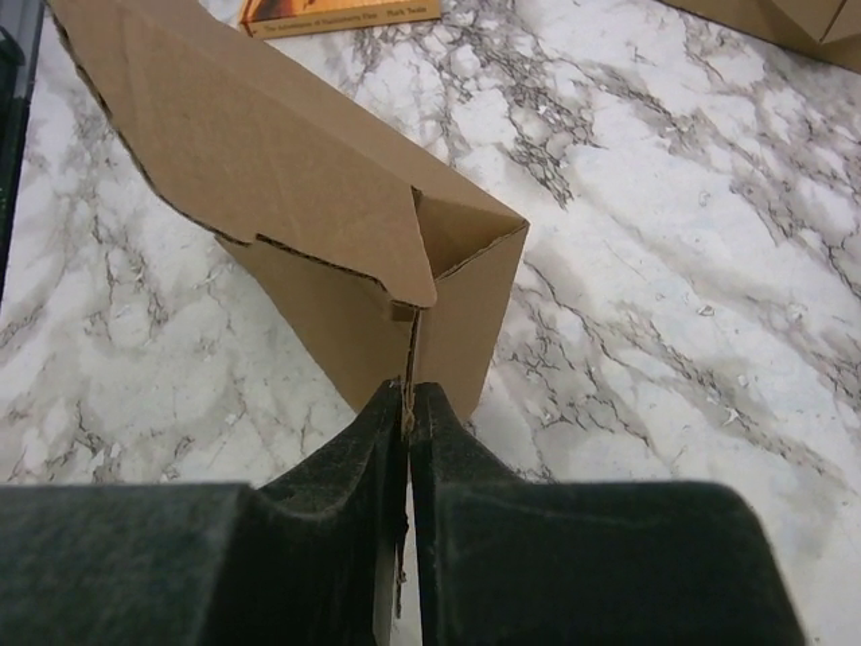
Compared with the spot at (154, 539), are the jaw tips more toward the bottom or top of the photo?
top
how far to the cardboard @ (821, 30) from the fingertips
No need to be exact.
about 0.35 metres
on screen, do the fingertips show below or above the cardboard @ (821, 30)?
below
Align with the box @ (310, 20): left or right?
left
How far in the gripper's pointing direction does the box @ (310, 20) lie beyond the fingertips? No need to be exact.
about 0.40 metres
